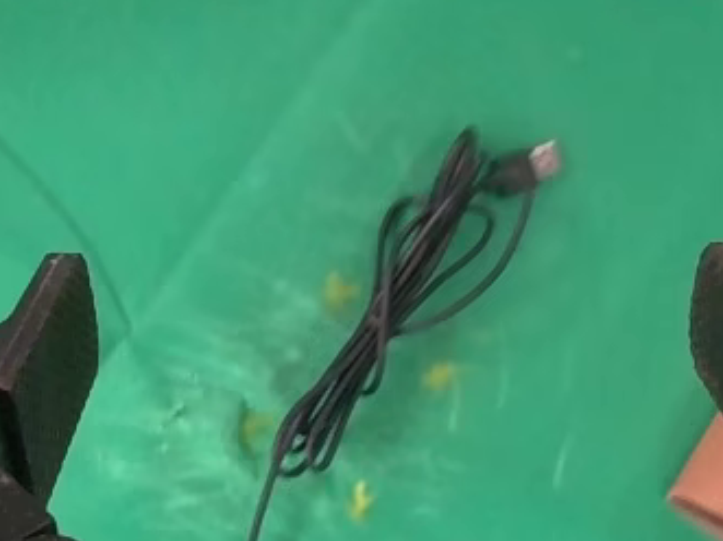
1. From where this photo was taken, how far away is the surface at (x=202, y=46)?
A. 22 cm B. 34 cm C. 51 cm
B.
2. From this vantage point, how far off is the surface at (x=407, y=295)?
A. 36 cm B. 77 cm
A.
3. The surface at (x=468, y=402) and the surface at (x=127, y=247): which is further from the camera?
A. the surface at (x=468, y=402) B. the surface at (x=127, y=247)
A.
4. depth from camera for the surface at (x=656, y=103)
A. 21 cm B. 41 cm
B.
